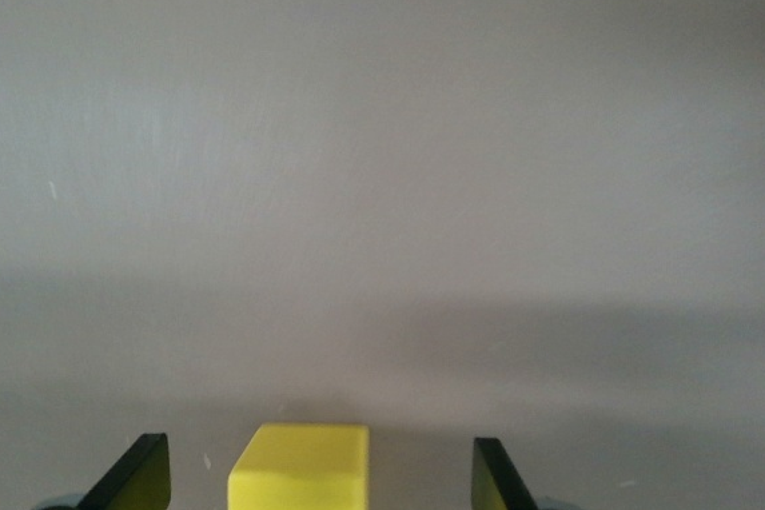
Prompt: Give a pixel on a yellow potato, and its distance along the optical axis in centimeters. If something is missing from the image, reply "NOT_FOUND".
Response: NOT_FOUND

Prompt: Tell me how to nudge the arm so it's aiming right at the block located at column 301, row 501. Answer in centimeters. Round it. Reply in plain English. If something is missing from the image, reply "NOT_FOUND".
Response: Go 1 centimeter left and 3 centimeters down.

